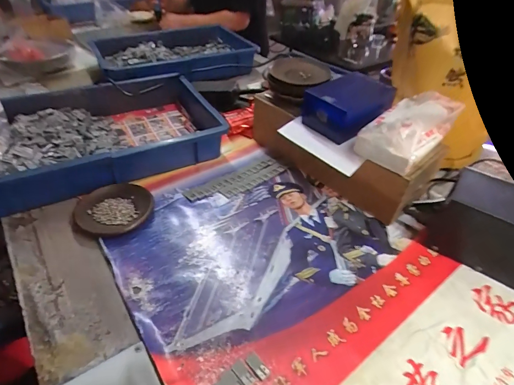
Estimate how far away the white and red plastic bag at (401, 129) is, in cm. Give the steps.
Edges: (439, 93), (373, 163)
Real size ≈ 14.4 cm
Apparent size = √((439 - 373)² + (163 - 93)²) = 96 px
Focal length ≈ 310 px
Distance = focal length × real size / apparent size = 310 × 14.4 / 96 = 46.5 cm
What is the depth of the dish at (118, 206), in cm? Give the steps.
Edges: (73, 220), (153, 199)
Real size ≈ 13.2 cm
Apparent size = √((153 - 73)² + (220 - 199)²) = 83 px
Distance = focal length × real size / apparent size = 310 × 13.2 / 83 = 49.3 cm
